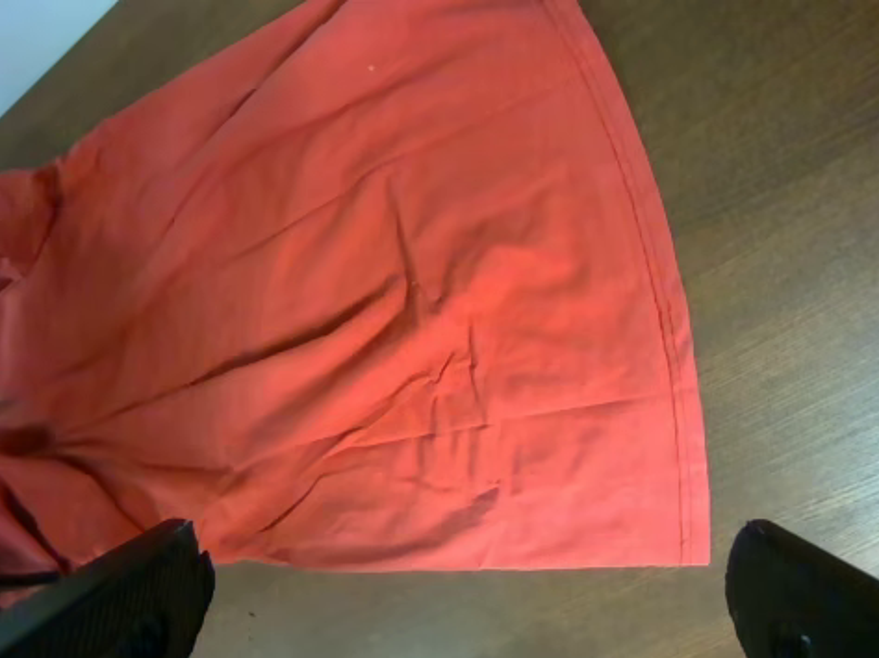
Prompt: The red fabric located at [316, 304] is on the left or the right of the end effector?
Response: Left

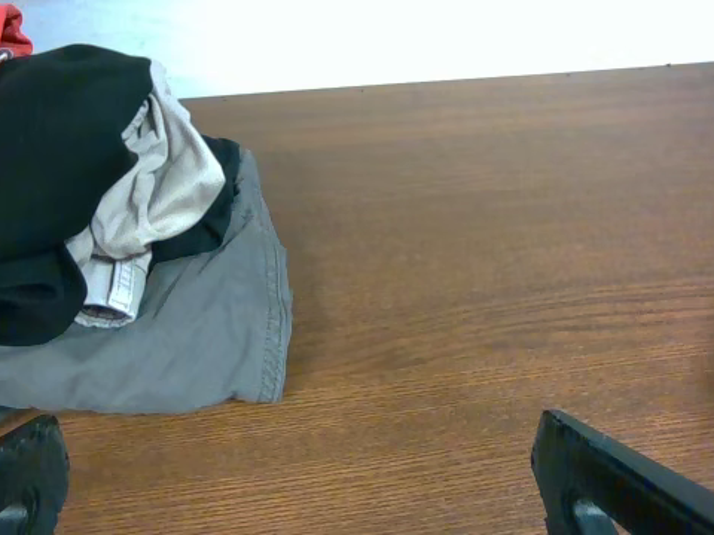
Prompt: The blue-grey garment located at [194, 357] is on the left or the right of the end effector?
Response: Left

